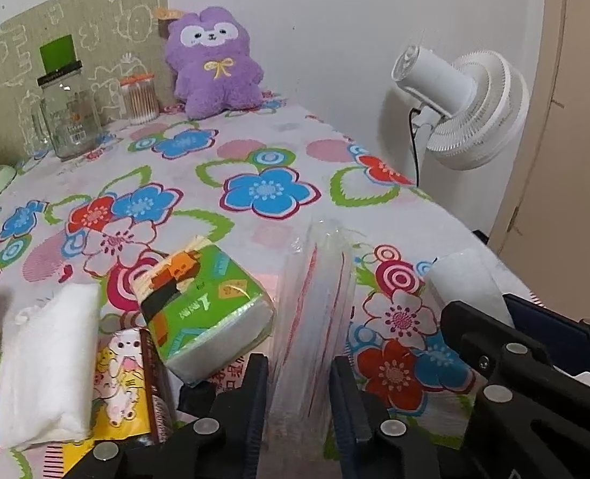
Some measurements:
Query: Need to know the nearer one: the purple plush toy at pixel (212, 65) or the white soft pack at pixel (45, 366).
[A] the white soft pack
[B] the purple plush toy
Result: [A]
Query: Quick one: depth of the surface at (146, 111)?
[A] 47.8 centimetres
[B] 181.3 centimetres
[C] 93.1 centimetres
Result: [A]
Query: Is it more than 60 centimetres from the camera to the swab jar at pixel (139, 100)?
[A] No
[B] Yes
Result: [A]
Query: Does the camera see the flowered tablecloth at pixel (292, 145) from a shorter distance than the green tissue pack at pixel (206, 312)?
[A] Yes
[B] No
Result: [B]
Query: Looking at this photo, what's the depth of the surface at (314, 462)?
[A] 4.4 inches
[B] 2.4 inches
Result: [A]
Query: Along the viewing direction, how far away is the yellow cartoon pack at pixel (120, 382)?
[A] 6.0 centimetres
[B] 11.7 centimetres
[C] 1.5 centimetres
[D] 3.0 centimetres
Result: [B]
